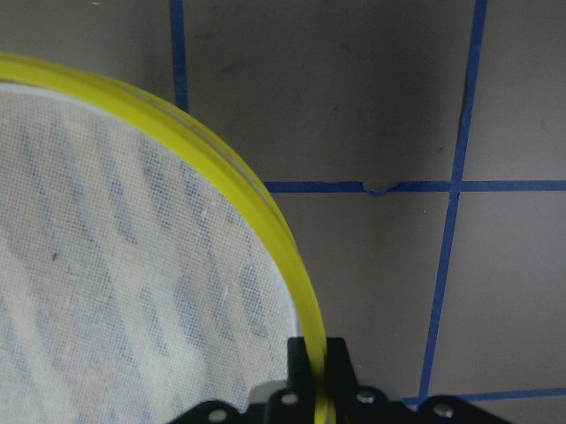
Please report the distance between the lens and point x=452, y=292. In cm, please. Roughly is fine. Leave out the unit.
40

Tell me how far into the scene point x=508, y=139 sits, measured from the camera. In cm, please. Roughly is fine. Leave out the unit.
36

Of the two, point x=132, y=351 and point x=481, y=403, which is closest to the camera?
point x=132, y=351

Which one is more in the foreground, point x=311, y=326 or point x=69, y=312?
point x=311, y=326

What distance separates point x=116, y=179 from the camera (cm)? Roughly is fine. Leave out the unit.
15

